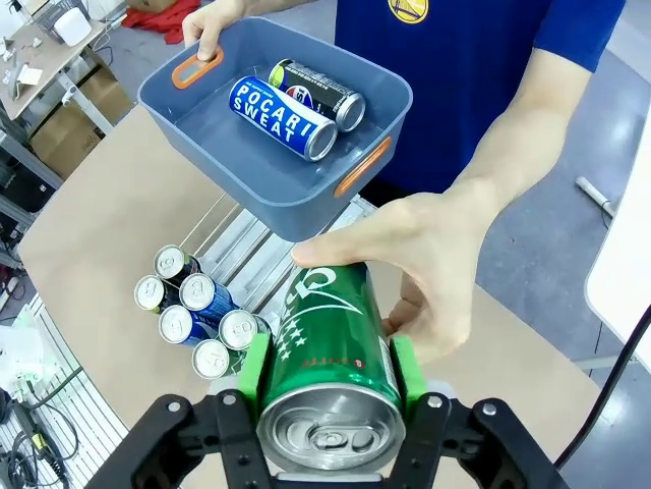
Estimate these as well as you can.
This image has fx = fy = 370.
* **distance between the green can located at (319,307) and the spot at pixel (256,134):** 34.0 cm
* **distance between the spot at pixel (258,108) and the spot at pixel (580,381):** 66.8 cm
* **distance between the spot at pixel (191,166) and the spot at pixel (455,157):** 50.9 cm
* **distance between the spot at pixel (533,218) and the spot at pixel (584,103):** 99.8 cm
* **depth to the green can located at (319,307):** 14.3 cm
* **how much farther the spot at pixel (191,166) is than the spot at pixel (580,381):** 19.7 cm
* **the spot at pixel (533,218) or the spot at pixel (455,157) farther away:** the spot at pixel (533,218)
